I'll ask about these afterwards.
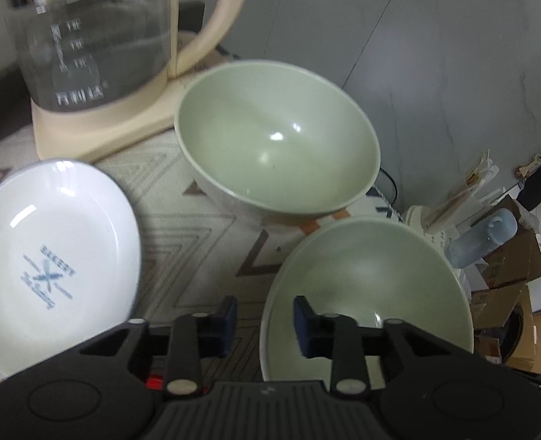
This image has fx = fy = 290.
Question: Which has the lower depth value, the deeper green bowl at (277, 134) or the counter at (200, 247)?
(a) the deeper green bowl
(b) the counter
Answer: b

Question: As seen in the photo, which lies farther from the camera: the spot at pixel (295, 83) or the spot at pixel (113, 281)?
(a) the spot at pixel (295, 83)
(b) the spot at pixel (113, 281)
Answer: a

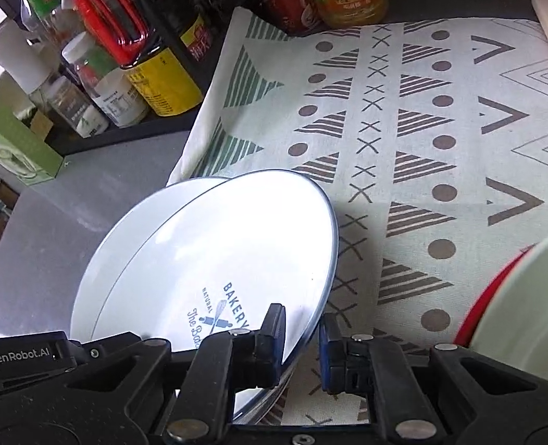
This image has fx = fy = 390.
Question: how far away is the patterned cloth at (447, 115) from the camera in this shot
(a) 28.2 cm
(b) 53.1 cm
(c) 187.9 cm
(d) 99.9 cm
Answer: a

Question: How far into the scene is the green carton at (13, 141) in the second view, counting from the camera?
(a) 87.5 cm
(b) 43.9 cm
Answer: b

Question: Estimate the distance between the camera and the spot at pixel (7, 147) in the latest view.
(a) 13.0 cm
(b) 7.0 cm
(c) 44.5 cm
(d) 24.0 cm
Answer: c

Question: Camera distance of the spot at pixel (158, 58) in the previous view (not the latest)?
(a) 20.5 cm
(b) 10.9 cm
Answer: a

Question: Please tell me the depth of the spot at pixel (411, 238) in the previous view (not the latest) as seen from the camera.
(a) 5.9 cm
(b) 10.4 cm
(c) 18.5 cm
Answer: c

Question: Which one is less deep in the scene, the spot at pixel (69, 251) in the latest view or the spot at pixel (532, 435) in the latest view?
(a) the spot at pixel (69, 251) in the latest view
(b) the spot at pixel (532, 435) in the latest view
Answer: b

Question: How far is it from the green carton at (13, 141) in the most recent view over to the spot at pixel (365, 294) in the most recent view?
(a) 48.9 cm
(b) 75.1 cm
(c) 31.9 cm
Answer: a

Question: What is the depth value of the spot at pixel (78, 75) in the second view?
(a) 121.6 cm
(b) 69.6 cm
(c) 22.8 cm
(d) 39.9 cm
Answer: d

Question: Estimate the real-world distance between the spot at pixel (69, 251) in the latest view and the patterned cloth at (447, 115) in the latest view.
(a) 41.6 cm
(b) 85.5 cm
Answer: a

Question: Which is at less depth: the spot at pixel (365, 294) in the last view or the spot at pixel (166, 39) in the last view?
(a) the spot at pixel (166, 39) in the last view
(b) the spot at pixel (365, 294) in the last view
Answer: b

